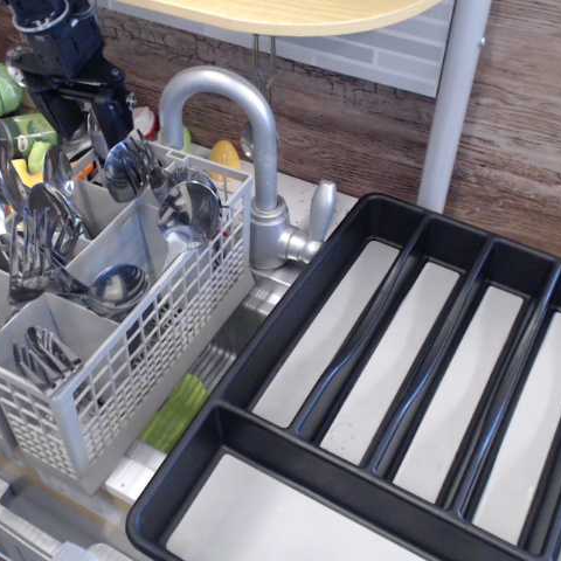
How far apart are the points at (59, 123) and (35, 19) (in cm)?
10.4
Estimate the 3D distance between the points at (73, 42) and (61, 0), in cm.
2.9
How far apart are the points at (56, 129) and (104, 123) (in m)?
0.061
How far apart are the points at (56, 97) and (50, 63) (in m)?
0.051
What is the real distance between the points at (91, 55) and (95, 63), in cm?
1.2
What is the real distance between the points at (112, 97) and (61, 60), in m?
0.044
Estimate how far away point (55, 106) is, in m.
0.569
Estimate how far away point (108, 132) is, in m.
0.552
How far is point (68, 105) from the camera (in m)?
0.582
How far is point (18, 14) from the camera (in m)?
0.485
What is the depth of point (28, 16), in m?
0.486
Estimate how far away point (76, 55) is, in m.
0.519
